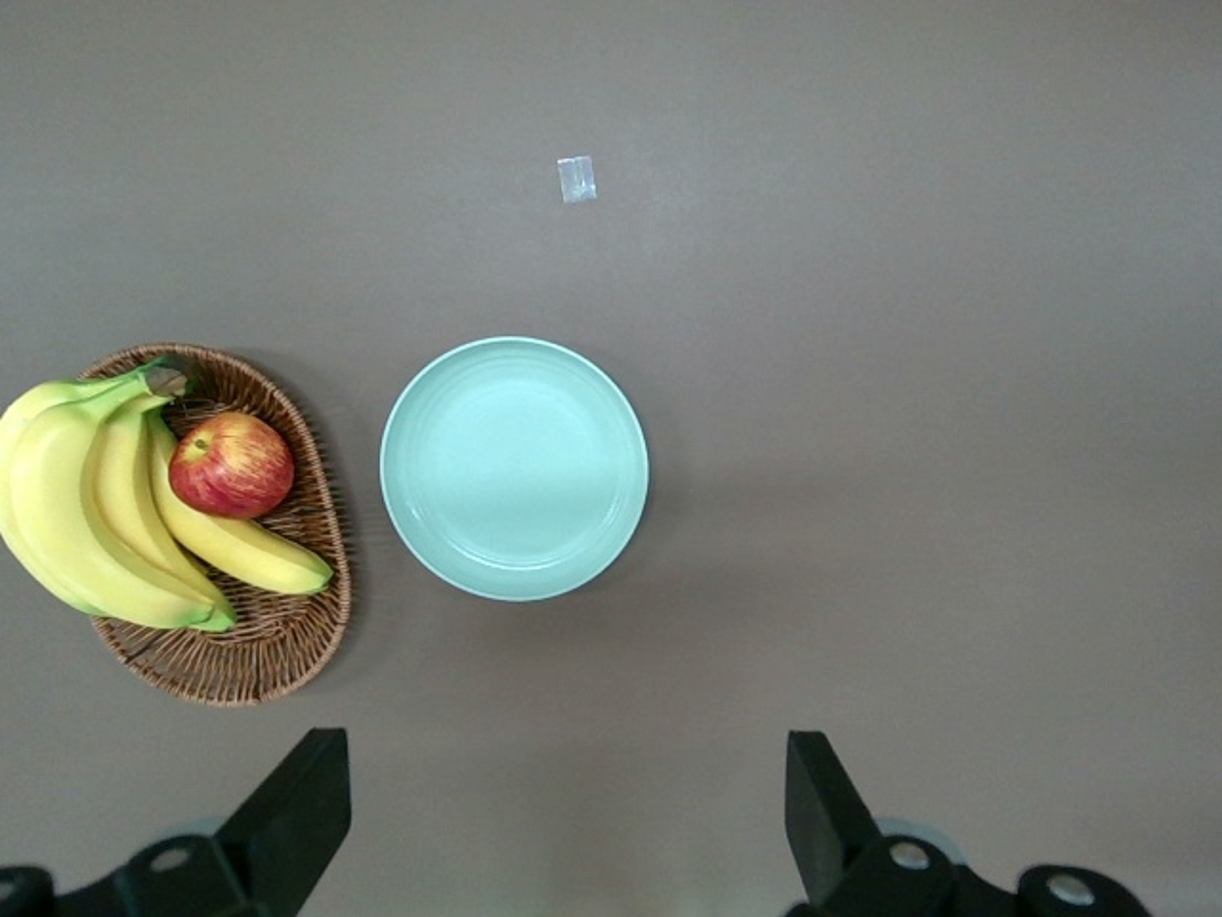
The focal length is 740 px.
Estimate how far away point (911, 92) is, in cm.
51.8
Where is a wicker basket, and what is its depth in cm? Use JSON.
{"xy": [281, 640], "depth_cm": 58.7}
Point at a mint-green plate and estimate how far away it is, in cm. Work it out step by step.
Pixel: (516, 459)
Opposite edges: (380, 469), (648, 469)
Span in the image = 648 - 380 = 268 px
Physical span ≈ 19.9 cm
Depth = focal length · physical span / span in the image = 740 · 19.9 / 268 = 54.9 cm
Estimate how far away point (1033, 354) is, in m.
0.552
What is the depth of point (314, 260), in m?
0.541
